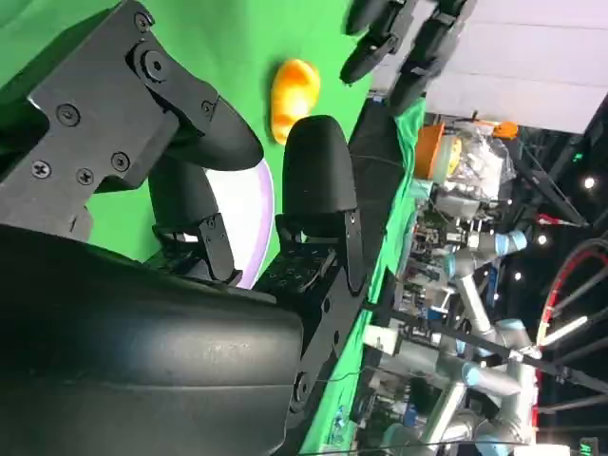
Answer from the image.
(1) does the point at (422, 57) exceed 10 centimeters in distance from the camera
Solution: Yes.
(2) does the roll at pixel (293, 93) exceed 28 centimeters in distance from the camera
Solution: Yes.
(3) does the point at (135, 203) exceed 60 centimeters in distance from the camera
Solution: No.
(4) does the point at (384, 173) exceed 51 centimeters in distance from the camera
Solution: Yes.
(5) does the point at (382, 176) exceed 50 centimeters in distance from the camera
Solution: Yes.
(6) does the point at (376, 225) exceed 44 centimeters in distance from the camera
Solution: Yes.
